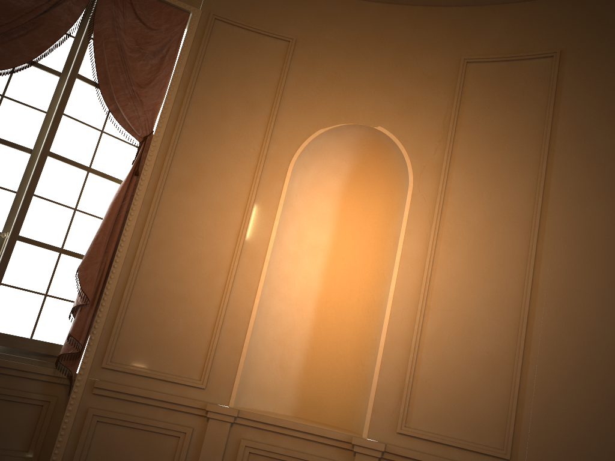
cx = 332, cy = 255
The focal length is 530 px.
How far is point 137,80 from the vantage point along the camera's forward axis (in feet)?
12.9

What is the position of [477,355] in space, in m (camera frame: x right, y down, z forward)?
(0.93, 0.65, 3.42)

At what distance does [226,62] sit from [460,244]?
2.29m

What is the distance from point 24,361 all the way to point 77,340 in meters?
0.43

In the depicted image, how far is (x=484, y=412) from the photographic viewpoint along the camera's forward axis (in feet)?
10.8

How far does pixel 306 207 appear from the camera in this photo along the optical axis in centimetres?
431

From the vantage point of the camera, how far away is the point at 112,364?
11.7 ft

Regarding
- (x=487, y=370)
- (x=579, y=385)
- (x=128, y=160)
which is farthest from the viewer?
(x=128, y=160)

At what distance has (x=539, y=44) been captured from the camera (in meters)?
3.90

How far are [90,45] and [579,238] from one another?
367 cm

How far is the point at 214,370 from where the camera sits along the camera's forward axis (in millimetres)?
3690

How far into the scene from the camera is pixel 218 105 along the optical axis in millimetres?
4097

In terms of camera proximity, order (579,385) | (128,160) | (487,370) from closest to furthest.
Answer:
(579,385), (487,370), (128,160)

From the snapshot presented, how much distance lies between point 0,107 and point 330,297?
2712mm

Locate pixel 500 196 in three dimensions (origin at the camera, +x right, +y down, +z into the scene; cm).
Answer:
(116, -40, 368)

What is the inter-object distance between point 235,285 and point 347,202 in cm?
122

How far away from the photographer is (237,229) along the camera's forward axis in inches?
154

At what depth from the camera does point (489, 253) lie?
3586mm

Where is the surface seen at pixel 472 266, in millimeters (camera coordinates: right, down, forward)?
(953, 79, 3604)

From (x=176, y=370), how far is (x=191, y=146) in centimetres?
164

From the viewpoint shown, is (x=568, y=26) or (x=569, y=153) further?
(x=568, y=26)

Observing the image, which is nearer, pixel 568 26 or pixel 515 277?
pixel 515 277

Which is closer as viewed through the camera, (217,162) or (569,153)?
(569,153)
